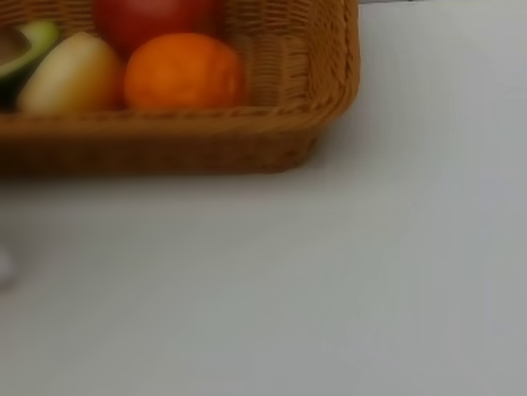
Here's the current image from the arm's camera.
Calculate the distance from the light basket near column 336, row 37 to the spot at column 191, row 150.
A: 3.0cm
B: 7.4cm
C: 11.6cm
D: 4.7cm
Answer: C
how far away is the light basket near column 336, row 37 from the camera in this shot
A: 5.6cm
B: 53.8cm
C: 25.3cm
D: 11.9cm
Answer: B
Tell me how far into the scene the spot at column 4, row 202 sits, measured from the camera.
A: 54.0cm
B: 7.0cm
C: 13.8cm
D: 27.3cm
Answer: A
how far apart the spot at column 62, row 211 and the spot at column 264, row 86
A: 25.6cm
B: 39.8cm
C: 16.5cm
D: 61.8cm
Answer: C
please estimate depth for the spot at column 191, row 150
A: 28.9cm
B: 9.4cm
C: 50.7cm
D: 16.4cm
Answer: C
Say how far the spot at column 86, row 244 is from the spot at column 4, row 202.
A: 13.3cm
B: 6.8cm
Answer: B
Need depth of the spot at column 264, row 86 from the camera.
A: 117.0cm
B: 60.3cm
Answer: B
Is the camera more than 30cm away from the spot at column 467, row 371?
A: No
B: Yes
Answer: B
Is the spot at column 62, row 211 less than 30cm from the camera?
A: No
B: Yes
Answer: A
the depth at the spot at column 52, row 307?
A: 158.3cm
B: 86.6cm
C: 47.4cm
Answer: C
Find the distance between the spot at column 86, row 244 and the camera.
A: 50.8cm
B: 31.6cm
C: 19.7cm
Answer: A
